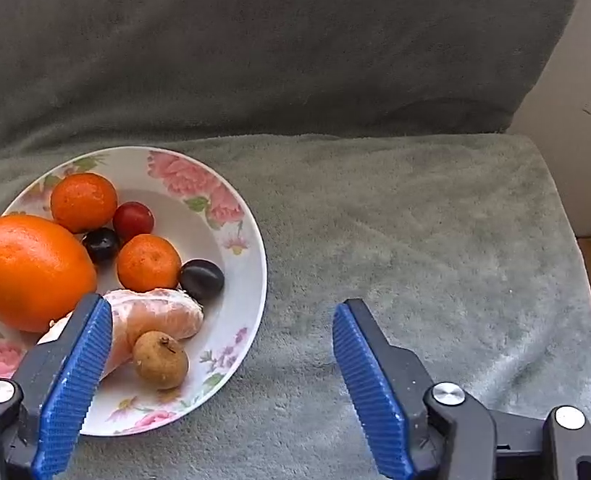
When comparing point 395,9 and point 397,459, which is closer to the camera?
point 397,459

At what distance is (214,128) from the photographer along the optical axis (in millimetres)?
317

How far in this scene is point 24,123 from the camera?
305mm

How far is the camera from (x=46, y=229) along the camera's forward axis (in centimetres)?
20.7

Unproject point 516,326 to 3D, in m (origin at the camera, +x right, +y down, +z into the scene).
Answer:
(0.140, 0.056, 0.254)

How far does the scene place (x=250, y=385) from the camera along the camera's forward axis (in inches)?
9.26

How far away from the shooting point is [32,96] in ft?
0.930

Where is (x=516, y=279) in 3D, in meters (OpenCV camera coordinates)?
(0.146, 0.028, 0.268)

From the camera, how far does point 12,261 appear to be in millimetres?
188

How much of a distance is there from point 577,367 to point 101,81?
37.8cm

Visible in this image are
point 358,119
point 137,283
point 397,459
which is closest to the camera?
point 397,459

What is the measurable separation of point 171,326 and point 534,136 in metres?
0.354

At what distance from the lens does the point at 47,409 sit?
0.069 meters

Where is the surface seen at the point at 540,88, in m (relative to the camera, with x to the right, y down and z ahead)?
(0.213, -0.118, 0.321)

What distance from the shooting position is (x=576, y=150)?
1.299ft

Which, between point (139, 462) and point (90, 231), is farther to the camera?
point (90, 231)

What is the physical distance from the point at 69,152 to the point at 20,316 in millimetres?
161

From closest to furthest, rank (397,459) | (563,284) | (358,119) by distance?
(397,459)
(563,284)
(358,119)

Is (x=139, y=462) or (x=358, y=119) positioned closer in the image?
(x=139, y=462)

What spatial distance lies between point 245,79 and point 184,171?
0.078 metres

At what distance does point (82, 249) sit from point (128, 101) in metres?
0.131

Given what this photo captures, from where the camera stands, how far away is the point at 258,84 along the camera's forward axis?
0.291m

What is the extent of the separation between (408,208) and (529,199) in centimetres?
9.8
